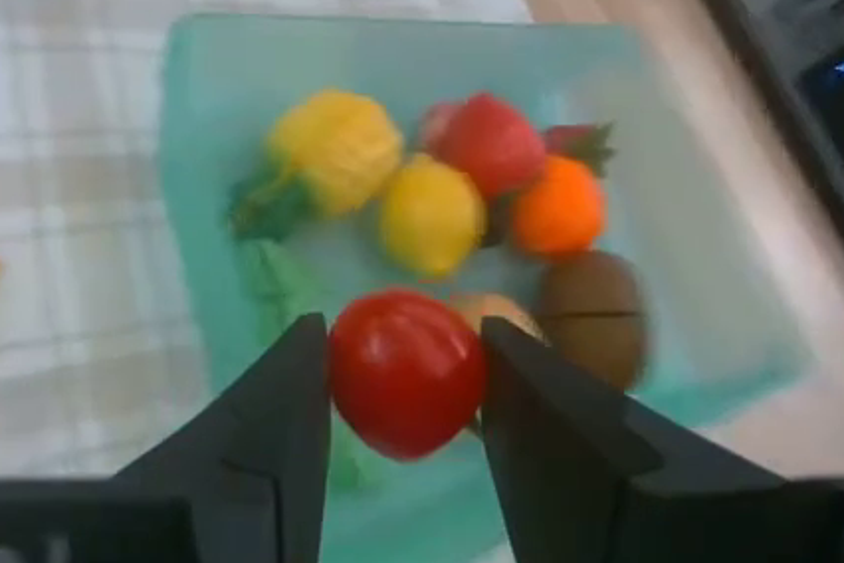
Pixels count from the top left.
> A tool is carried from the lemon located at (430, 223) straight over to the brown kiwi. Does it head right or left in the picture?
Right
> Measuring distance in pixels from the image's bottom edge, which of the lemon or the brown kiwi is farther?
The lemon
> Would the brown kiwi get closer to the centre if the camera's view shifted left?
No
